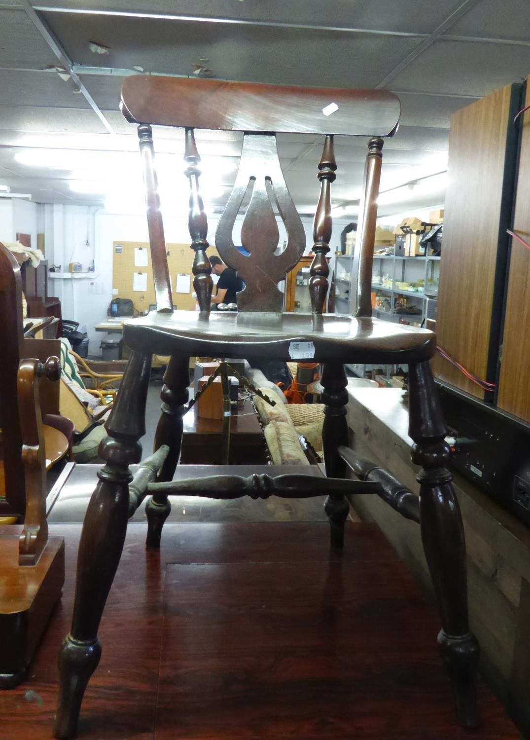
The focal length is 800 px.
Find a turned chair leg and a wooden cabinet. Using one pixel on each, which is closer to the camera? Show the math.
Turned chair leg: at (444, 540), depth ≈ 98.5 cm
Wooden cabinet: at (477, 237), depth ≈ 123.3 cm
Compare the depths: 98.5 < 123.3
Answer: turned chair leg
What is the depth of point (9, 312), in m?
1.232
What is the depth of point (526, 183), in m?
1.105
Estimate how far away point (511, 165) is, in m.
1.149
